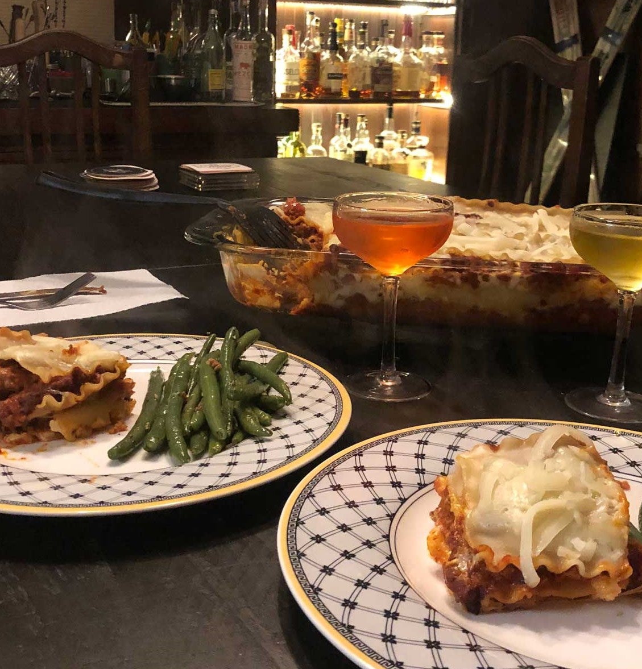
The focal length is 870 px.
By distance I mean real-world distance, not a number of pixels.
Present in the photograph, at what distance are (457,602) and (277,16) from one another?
4.36m

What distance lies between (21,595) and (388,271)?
554mm

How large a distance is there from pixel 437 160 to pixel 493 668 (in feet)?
15.8

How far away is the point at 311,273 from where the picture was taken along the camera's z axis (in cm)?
109

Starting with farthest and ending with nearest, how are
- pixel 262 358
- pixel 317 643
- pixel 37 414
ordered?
pixel 262 358 → pixel 37 414 → pixel 317 643

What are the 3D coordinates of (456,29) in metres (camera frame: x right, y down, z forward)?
(0.72, -1.61, 4.62)

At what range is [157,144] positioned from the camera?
4.10m

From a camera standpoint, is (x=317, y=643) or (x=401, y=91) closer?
(x=317, y=643)

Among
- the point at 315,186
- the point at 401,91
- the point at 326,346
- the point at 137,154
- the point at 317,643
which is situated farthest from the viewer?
the point at 401,91

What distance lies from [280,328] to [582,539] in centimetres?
69

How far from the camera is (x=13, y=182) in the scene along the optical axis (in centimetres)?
233

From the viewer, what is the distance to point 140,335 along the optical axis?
1.04 m

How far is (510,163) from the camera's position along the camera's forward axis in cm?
495

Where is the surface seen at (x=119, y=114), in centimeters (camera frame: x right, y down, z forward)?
(-92, -100, 400)

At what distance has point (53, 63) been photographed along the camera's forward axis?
428cm

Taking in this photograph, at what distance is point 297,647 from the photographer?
0.54 m

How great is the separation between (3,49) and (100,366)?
7.44 ft

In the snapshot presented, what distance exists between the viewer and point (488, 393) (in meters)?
0.99

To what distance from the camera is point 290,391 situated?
88cm

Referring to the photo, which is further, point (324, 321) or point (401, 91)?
point (401, 91)

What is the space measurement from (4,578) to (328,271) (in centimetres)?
58

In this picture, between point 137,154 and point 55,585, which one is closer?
point 55,585

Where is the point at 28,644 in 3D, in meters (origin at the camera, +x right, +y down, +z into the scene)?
(-0.18, 0.19, 0.53)
